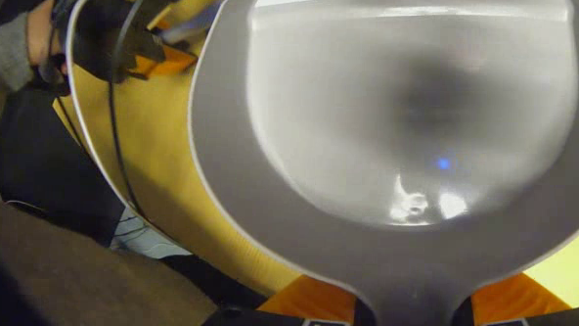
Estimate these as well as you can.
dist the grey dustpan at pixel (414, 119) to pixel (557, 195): 80mm
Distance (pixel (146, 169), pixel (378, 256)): 333mm
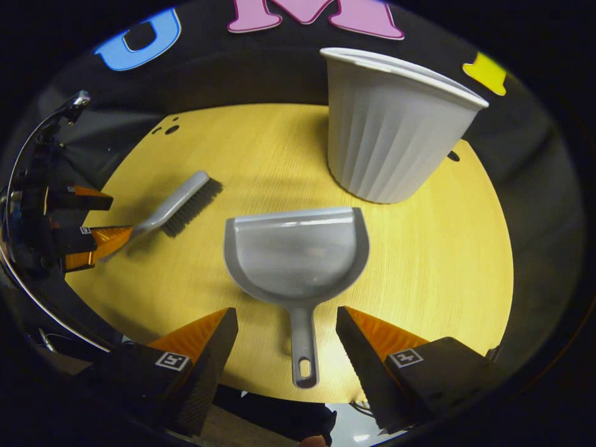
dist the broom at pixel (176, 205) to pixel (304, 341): 266mm
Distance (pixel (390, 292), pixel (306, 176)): 257mm
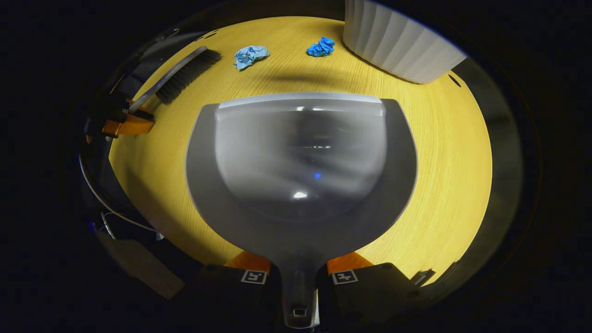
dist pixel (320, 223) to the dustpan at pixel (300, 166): 66mm
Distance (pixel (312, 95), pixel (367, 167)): 108mm
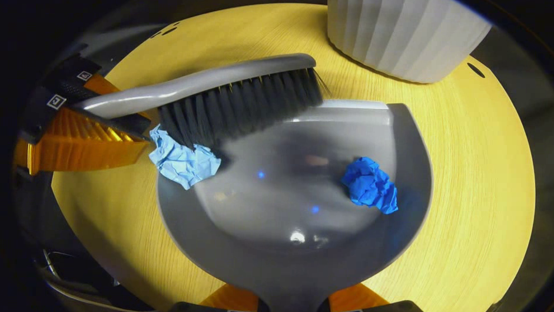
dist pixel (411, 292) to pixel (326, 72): 275mm
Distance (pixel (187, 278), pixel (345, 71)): 304mm
